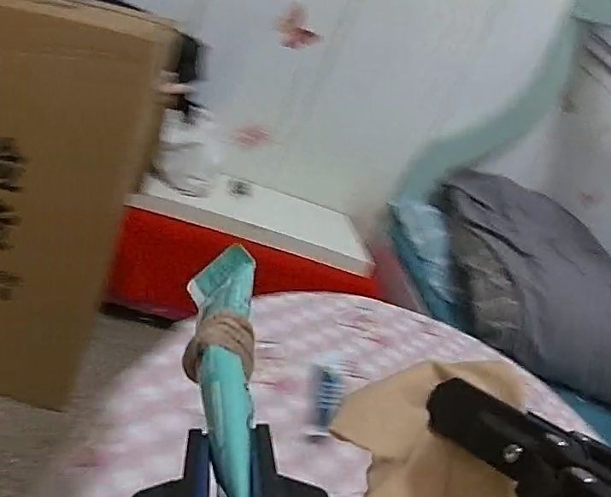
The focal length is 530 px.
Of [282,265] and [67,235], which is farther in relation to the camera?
[282,265]

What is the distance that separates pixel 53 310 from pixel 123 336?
435mm

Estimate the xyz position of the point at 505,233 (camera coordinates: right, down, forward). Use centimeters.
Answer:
(53.0, -5.1, 132.5)

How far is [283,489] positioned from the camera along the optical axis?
3.45 inches

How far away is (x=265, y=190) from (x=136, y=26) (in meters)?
0.859

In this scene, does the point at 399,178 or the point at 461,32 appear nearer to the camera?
the point at 461,32

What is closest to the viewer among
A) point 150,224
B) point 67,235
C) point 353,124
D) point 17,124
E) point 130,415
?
point 130,415

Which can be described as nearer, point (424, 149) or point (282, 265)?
point (282, 265)

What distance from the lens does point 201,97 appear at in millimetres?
1450

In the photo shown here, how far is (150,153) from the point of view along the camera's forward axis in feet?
4.109

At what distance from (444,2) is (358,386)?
1368mm

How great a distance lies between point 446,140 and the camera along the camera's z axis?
161.4 cm

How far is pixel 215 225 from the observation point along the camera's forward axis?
1313mm

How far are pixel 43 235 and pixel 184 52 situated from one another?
2.079 ft

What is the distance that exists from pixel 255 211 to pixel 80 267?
0.605 metres

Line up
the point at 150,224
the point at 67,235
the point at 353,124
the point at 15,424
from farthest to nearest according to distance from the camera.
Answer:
the point at 353,124 → the point at 150,224 → the point at 15,424 → the point at 67,235

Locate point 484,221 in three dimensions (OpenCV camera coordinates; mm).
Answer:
(492, -83, 1384)

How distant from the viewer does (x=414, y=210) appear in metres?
1.606

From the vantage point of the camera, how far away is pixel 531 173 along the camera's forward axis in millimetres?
1694

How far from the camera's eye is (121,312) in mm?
1410

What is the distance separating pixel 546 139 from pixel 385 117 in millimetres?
585

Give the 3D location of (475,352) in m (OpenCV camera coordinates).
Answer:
(0.185, 0.105, 0.537)

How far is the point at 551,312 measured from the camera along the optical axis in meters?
1.135
